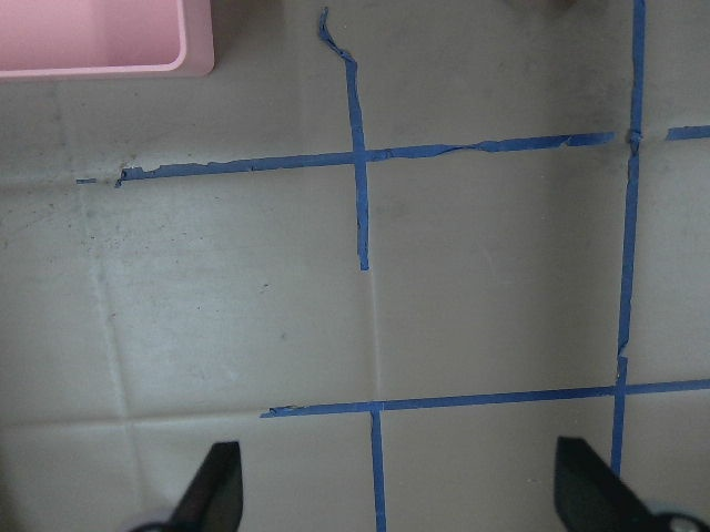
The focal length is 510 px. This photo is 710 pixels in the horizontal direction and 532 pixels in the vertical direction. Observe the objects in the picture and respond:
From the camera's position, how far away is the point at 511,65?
1.415 feet

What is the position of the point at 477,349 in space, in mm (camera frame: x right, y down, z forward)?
(111, 84, 492)

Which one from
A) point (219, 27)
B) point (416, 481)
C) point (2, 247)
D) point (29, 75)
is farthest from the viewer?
point (416, 481)

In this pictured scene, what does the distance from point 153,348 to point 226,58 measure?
0.28 m

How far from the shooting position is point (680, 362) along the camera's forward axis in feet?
1.62

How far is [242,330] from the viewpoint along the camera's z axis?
1.599 ft

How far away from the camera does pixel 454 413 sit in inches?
19.99

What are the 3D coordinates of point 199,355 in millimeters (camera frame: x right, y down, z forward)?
(-156, 89, 493)

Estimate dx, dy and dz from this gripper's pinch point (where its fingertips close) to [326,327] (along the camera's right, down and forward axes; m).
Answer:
(-0.044, 0.002, 0.327)

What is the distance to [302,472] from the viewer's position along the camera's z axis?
52.4 cm

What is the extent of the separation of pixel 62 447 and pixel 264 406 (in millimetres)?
212

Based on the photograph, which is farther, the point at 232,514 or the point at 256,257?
the point at 256,257

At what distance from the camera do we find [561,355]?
1.618 ft

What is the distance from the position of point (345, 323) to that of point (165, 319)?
17.0cm

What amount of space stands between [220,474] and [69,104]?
0.42 metres

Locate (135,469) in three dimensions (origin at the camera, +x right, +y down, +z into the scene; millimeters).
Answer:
(-231, 212, 523)

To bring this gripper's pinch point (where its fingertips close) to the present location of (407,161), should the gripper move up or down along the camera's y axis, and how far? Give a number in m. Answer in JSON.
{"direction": "up", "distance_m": 0.149}

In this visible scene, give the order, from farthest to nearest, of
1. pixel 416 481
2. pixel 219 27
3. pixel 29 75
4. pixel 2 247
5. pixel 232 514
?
pixel 416 481
pixel 2 247
pixel 219 27
pixel 29 75
pixel 232 514

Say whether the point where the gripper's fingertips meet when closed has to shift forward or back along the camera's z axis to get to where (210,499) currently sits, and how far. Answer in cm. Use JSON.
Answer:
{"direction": "back", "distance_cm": 4.4}

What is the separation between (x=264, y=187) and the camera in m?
0.46

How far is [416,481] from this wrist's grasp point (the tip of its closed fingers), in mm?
405

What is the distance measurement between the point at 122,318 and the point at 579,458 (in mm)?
452

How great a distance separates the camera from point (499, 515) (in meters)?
0.54

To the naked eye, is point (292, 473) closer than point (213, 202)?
No

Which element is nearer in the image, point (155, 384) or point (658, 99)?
point (658, 99)

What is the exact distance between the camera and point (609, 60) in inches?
16.93

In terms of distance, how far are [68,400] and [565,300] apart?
0.49m
